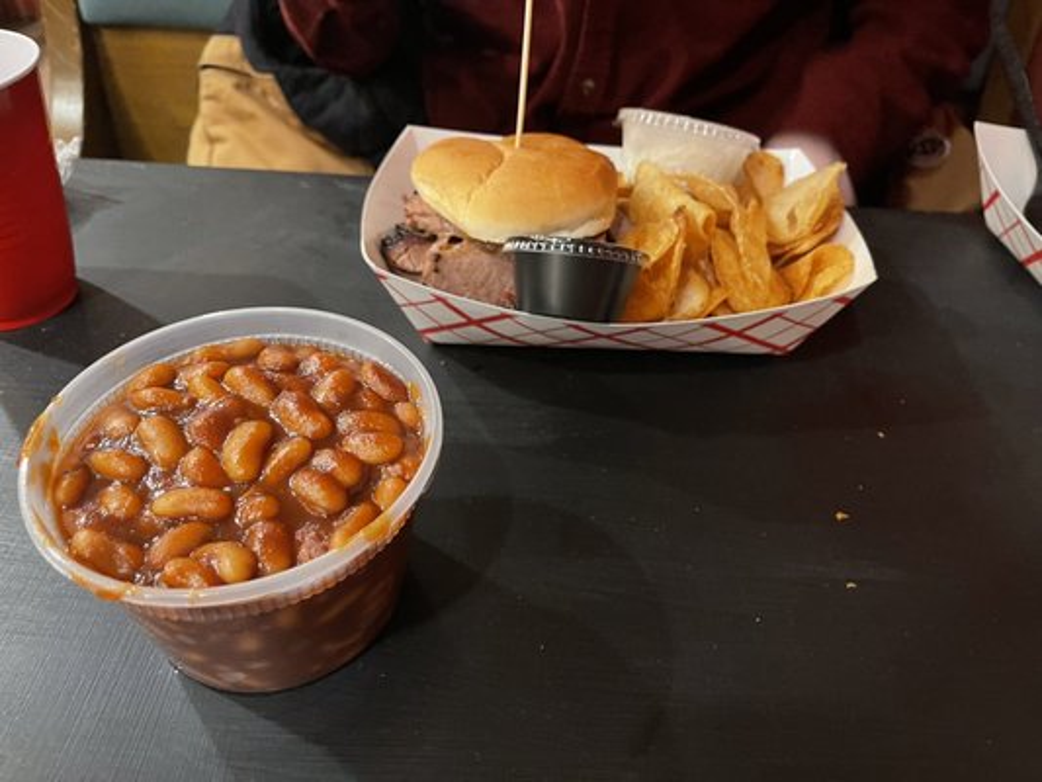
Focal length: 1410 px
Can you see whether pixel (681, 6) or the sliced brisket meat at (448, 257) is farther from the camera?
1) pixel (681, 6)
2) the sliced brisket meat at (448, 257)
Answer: 1
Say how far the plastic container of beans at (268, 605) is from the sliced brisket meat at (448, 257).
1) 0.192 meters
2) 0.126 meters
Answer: 1
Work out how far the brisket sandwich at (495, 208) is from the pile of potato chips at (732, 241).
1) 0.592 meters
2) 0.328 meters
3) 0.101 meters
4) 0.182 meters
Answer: 3
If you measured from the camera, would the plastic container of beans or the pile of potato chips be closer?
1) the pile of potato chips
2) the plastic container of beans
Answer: 2
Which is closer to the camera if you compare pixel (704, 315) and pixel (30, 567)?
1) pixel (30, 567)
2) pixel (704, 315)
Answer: 1
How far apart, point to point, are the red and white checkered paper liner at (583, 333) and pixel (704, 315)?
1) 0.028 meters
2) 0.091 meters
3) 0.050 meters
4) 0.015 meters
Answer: 3
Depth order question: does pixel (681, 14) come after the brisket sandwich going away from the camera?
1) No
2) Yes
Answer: 2
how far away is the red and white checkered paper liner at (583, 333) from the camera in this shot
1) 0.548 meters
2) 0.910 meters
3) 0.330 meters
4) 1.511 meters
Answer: 1
